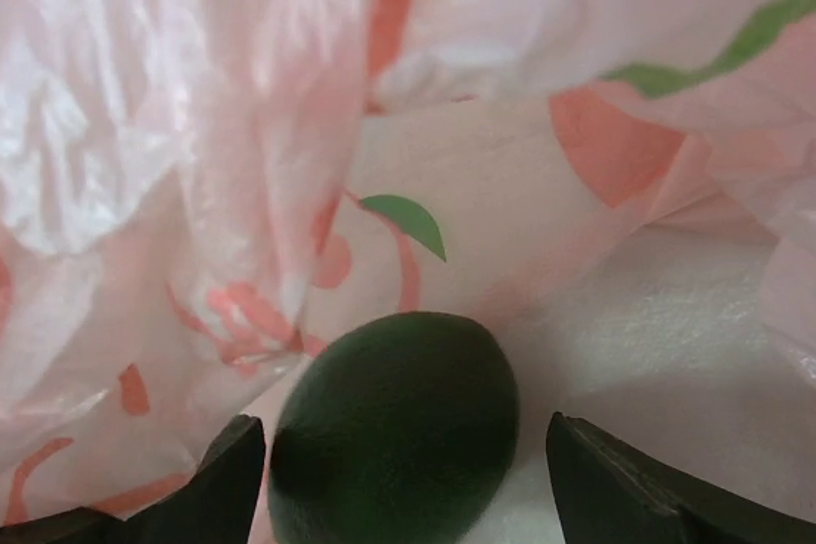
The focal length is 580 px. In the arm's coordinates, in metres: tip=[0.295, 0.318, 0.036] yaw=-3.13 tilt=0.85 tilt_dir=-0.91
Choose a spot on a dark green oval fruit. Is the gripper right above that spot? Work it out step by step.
Dark green oval fruit: pixel (388, 420)
Where the gripper would land: (395, 422)
Offset right in the picture ≈ 0.007 m
Offset up in the picture ≈ 0.006 m
Picture right, in the arm's axes = (cos(yaw), sin(yaw)) = (cos(-3.13), sin(-3.13)) = (-1.000, -0.012)
Picture up, in the arm's axes = (-sin(yaw), cos(yaw)) = (0.012, -1.000)
Move = offset right × picture right + offset up × picture up = 0.007 × (-1.000, -0.012) + 0.006 × (0.012, -1.000) = (-0.007, -0.006) m
New position = tip + move = (0.295, 0.318) + (-0.007, -0.006) = (0.288, 0.312) m
Distance to move = √((-0.007)² + (-0.006)²) = 0.009 m
Lined up (within 0.02 m)? 0.009 < 0.02, so yes
